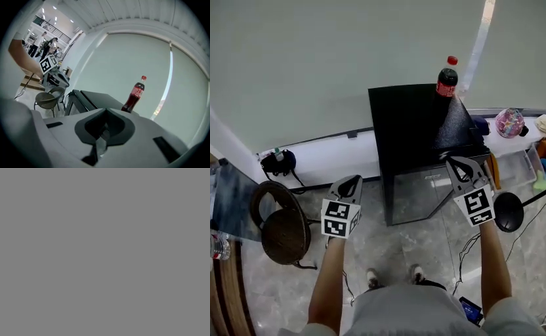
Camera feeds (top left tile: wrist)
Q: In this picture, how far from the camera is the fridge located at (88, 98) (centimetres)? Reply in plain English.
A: The range from the camera to the fridge located at (88, 98) is 22.2 cm.
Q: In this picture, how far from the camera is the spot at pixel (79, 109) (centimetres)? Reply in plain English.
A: The range from the camera to the spot at pixel (79, 109) is 16.2 cm.
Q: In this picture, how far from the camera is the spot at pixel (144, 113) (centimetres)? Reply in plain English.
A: The range from the camera to the spot at pixel (144, 113) is 51.8 cm.
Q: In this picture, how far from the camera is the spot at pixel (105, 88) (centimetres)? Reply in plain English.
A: The range from the camera to the spot at pixel (105, 88) is 85.8 cm.
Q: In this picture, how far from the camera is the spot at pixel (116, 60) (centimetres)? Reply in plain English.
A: The range from the camera to the spot at pixel (116, 60) is 87.3 cm.
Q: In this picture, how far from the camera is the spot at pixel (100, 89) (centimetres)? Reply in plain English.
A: The range from the camera to the spot at pixel (100, 89) is 90.4 cm.
